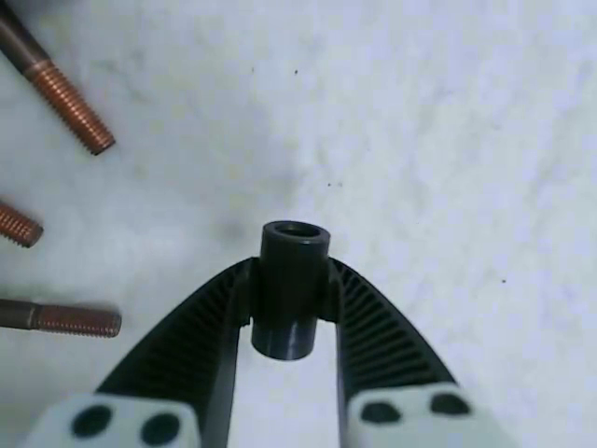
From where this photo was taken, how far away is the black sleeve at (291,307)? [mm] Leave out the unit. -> 121
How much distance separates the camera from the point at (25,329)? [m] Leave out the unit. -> 0.154
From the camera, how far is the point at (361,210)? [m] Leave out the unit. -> 0.151
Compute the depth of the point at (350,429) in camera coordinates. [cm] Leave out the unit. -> 7.3
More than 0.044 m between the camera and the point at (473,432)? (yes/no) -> Yes
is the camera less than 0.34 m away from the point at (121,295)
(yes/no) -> Yes
